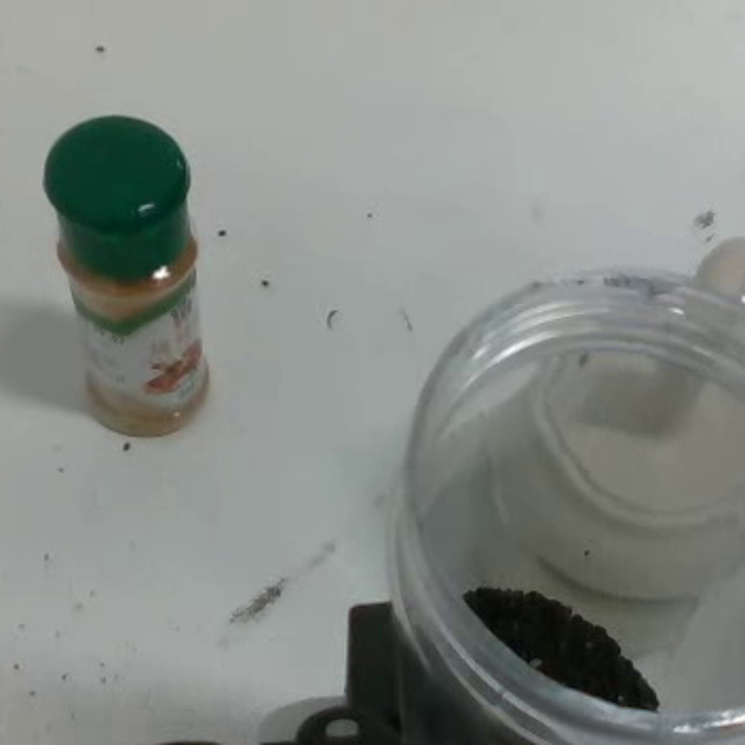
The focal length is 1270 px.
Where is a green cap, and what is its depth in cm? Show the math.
Position in the image: (117, 174)
Opposite edges: (117, 117), (117, 279)
Size in pixels = 279 - 117 = 162 px
Physical size: about 4.1 cm
Distance = focal length * physical size / size in pixels = 1270 * 4.1 / 162 = 32.1 cm
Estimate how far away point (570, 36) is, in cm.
50.7
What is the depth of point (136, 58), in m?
0.481
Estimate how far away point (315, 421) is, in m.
0.411
